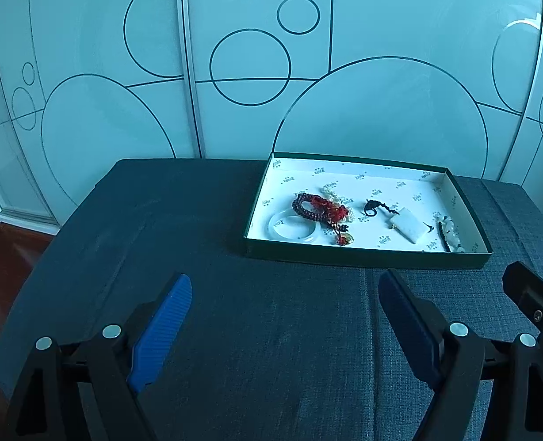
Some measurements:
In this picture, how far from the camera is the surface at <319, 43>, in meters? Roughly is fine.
0.38 m
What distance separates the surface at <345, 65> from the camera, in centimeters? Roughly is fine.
40 cm
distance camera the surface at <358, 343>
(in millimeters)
247 mm
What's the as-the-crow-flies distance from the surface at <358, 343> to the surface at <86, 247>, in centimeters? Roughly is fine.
40 cm
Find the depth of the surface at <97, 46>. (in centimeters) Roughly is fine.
40 cm
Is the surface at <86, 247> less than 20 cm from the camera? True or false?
false
